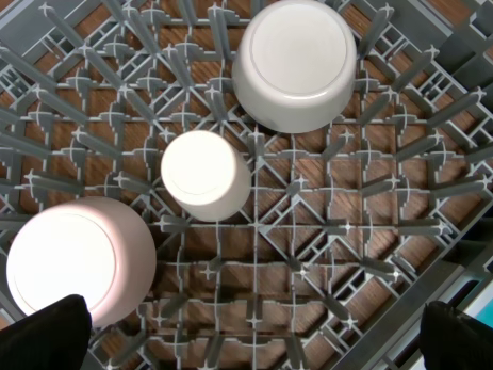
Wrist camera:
Does reaching the upturned bowl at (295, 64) mean moving the hand left or right? right
what's the forward distance to the small cup from the fingertips along the tool axis 165 millimetres
The small cup: left or right of the hand? left
In the hand cam, gripper up or down to aim squarely at the upturned bowl? up
gripper pushed 100 millimetres where it points... still short of the upturned bowl? yes
